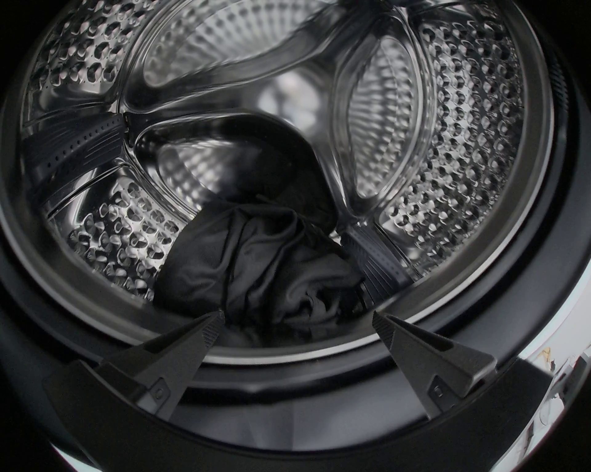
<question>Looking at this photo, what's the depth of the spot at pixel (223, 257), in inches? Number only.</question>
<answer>5.7</answer>
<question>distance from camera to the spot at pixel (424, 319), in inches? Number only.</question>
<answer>3.7</answer>
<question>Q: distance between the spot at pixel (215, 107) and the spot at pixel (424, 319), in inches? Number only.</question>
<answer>11.8</answer>
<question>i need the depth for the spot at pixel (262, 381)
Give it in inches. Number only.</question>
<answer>2.7</answer>
